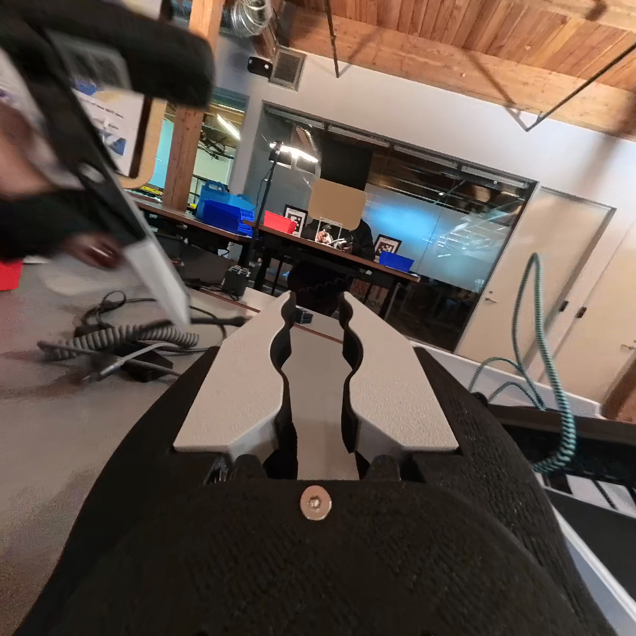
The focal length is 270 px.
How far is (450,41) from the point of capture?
301.8 cm

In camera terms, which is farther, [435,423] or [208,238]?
[208,238]

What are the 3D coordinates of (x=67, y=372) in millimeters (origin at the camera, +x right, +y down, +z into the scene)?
(-213, 46, 226)

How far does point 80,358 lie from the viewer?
0.804 feet

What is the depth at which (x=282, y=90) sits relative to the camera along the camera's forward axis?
3.52 meters

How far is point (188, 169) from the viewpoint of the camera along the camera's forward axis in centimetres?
270.1

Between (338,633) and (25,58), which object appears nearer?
(338,633)

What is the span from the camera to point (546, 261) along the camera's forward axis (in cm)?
350.9

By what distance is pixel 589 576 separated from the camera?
0.308 feet

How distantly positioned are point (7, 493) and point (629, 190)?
5.16 meters

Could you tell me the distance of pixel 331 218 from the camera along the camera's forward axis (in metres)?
1.70

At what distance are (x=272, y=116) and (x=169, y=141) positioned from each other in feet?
5.18

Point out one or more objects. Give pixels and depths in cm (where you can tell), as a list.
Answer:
- green braided cable (547, 354)
- red bin (8, 275): 30.4 cm
- flat black hub (142, 375): 24.3 cm
- coiled grey cable (131, 337)

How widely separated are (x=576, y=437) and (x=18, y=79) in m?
0.39

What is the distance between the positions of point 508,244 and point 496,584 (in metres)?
4.36

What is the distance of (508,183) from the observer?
3416 mm

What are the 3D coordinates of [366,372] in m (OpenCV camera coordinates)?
(0.015, 0.017, 0.084)

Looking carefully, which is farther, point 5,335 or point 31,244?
point 5,335
